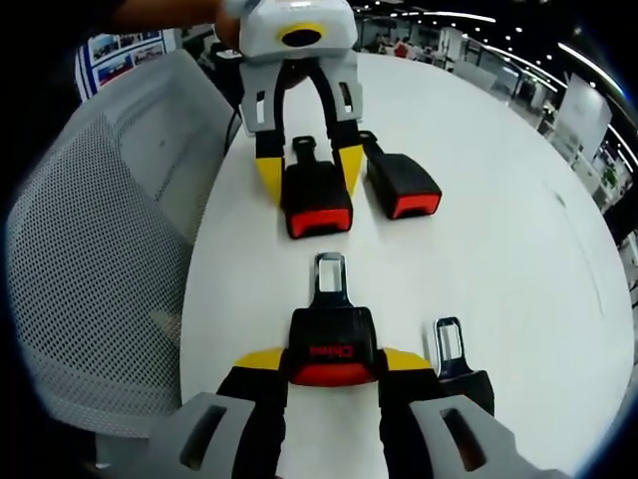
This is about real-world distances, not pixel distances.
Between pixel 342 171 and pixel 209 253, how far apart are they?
138mm

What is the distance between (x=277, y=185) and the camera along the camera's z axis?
17.2 centimetres

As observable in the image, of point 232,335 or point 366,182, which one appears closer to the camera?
point 232,335

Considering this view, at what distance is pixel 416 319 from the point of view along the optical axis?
0.14 meters

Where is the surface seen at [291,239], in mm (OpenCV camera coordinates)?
(-28, -7, 175)

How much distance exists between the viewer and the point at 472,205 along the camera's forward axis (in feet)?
0.65

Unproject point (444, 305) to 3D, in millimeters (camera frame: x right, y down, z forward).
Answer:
(93, 45, 142)

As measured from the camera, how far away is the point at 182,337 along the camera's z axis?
0.13m

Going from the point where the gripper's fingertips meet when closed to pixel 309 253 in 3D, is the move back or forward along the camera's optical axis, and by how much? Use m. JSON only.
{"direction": "forward", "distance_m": 0.042}

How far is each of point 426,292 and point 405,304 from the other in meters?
0.02

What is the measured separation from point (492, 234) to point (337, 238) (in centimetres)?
17.3

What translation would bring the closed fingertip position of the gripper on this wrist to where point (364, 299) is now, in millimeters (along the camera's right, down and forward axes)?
(24, -24, 22)

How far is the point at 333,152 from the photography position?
17.4cm

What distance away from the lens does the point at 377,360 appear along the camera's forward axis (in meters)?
0.10

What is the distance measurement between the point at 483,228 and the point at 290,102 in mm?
401

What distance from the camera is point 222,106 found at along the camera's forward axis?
277mm

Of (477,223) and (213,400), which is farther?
(477,223)

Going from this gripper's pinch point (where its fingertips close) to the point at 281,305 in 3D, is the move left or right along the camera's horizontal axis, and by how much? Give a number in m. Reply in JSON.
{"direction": "left", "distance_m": 0.035}

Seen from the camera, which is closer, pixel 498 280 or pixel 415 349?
pixel 415 349

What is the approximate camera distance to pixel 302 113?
12.32 inches

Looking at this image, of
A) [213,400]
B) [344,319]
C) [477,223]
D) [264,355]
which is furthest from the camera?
[477,223]

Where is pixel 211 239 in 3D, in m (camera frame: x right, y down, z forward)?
(-0.105, -0.007, 0.176)

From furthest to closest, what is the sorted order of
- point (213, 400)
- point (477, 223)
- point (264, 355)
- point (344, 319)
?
point (477, 223)
point (344, 319)
point (264, 355)
point (213, 400)

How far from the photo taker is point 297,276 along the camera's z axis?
0.16 metres

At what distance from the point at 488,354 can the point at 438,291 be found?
0.246ft

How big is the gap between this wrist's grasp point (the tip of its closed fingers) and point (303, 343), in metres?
0.03

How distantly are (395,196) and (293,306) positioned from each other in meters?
0.12
